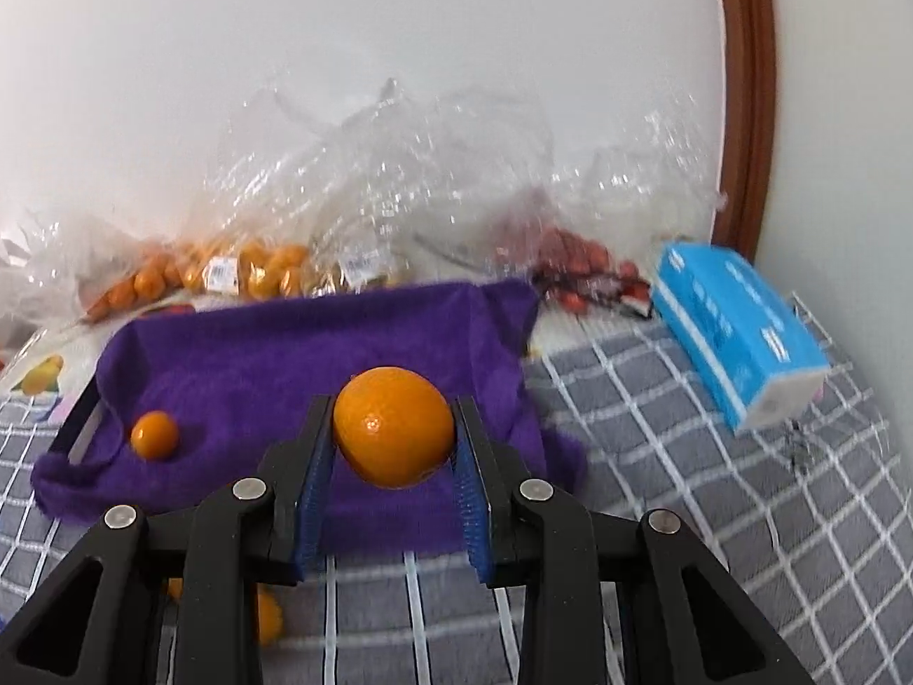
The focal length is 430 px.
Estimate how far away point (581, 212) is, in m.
0.411
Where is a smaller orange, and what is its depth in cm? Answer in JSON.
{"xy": [394, 430], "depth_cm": 9.8}
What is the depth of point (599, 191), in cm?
41.1
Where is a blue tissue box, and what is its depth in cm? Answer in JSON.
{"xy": [735, 326], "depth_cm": 21.6}
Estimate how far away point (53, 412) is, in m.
0.308
